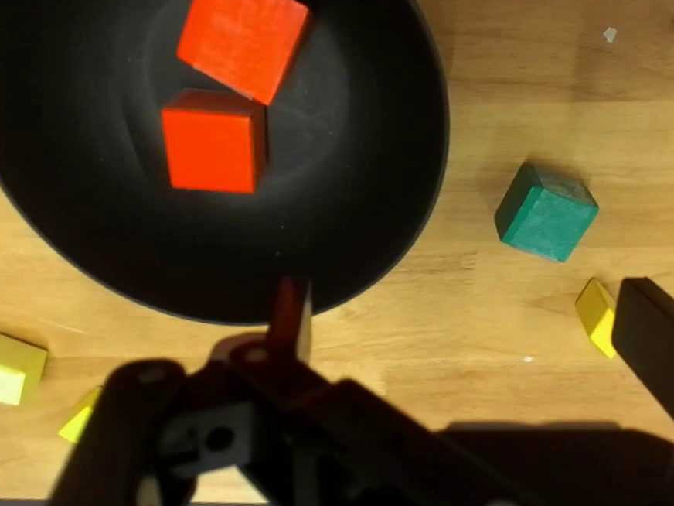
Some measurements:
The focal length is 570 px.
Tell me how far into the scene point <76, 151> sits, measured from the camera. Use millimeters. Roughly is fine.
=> 251 mm
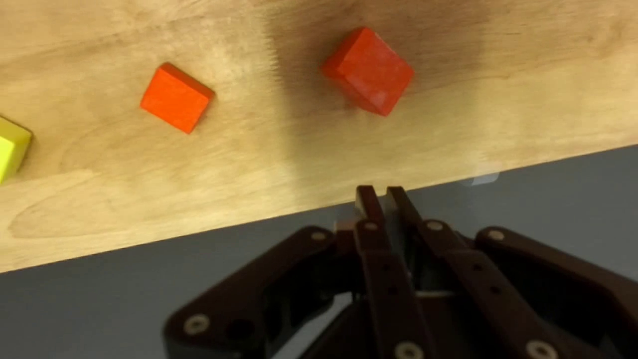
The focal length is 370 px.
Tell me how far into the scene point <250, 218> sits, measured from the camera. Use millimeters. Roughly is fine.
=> 281 mm
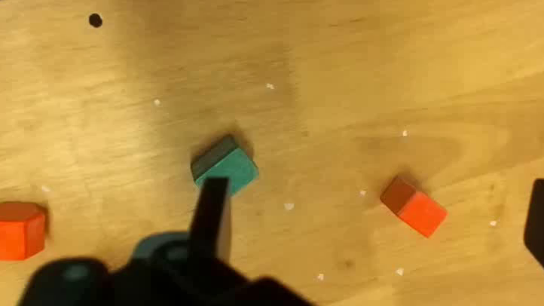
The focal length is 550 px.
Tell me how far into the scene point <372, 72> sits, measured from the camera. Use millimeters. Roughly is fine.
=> 424 mm
